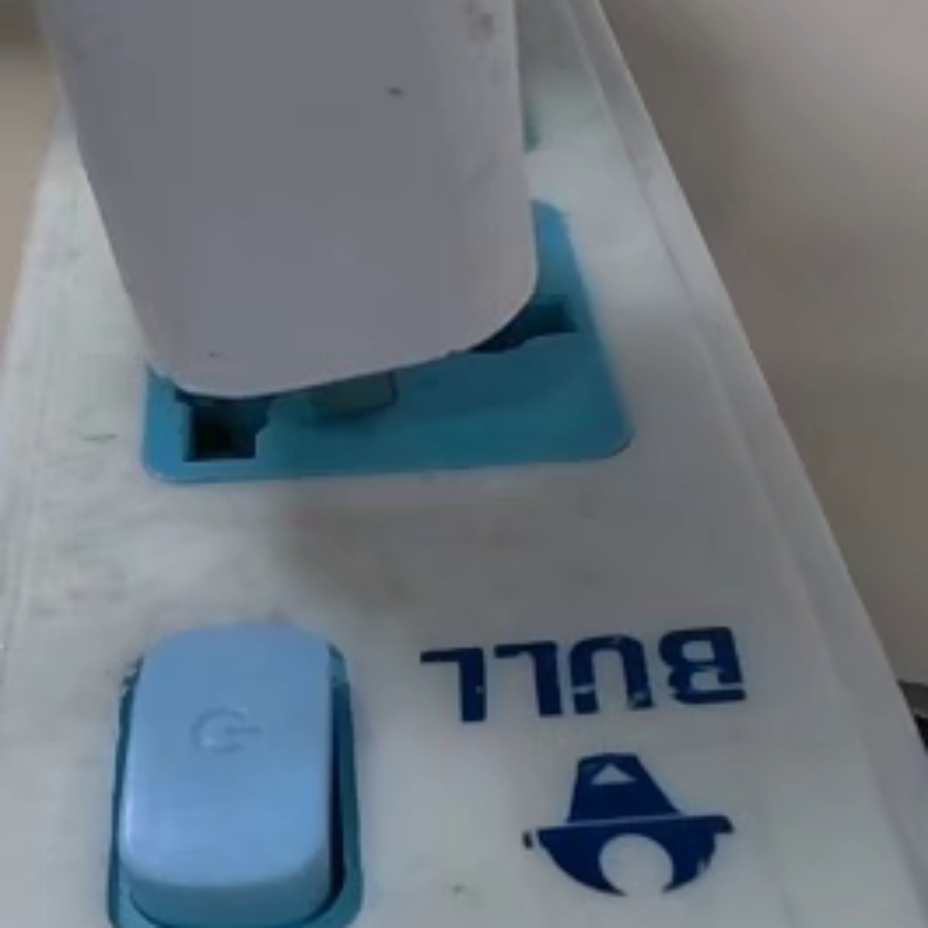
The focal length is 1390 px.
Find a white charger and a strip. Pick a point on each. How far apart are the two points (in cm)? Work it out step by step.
White charger: at (271, 29), depth ≈ 6.9 cm
Strip: at (653, 789), depth ≈ 6.9 cm
Offset in the image plane ≈ 4.3 cm
Depth offset = 6.9 - 6.9 = 0.0 cm
Straight-line distance = sqrt(offset in the image plane^2 + depth offset^2) = sqrt(4.3^2 + 0.0^2) = 4.3 cm
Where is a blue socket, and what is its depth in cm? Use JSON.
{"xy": [386, 400], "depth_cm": 8.9}
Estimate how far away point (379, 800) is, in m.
0.07
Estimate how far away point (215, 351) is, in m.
0.09
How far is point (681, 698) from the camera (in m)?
0.07
